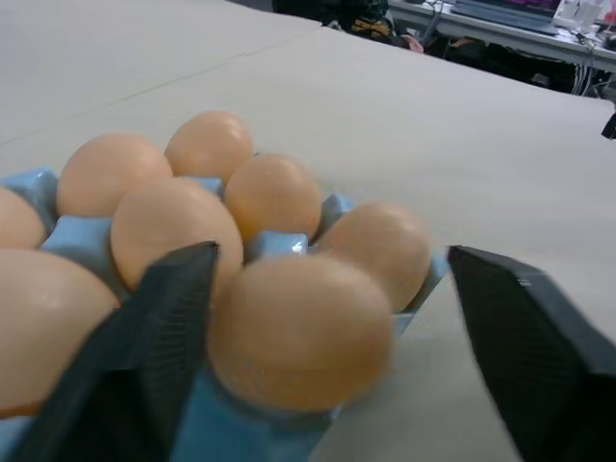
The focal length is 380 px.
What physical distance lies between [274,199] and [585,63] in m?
1.254

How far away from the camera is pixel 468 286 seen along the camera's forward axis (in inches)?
3.61

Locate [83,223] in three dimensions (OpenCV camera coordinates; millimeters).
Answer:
(-75, -3, 126)

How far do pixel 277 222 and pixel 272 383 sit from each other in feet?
0.233

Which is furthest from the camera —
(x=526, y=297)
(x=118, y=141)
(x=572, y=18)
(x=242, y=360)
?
(x=572, y=18)

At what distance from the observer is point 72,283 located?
10.0 centimetres

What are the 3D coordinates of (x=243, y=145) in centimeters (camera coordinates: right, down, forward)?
(-3.1, -4.2, 18.3)

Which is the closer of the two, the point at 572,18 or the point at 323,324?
the point at 323,324

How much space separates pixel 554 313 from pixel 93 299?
107 mm

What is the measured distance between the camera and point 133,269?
11.7 cm

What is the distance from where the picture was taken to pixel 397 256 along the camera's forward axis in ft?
0.454

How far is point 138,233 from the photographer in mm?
117

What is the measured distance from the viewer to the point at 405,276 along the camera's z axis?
13.7 cm

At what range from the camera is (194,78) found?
1.197 ft

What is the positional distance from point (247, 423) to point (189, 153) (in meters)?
0.123

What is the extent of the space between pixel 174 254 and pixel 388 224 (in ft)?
0.275

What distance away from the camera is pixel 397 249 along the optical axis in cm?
14.0

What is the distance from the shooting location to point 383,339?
0.303 ft

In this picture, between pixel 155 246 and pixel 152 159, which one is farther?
pixel 152 159

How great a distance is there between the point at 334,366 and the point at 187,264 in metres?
0.041

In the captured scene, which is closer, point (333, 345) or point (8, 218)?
point (333, 345)

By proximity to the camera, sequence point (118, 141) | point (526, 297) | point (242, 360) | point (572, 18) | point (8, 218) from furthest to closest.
point (572, 18) > point (118, 141) > point (8, 218) > point (242, 360) > point (526, 297)

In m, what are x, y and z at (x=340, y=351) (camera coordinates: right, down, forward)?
(0.007, 0.028, 0.088)
